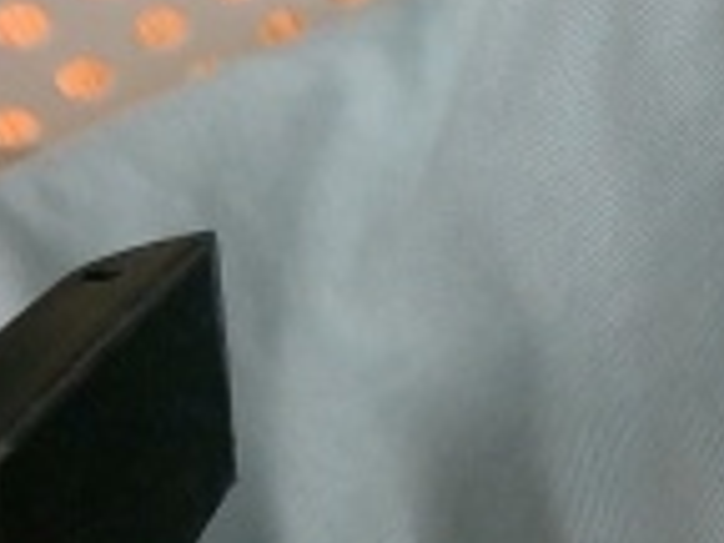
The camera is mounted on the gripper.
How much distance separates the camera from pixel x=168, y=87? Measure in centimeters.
Depth: 19.4cm.
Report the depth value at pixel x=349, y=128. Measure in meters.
Looks like 0.181m.
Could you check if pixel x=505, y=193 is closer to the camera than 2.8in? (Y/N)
N
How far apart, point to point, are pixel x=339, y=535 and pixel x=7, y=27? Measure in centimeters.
About 9.2cm apart.
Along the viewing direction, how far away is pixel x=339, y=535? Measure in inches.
5.6in or so.
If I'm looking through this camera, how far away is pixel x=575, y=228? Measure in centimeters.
Estimated at 14.6cm.
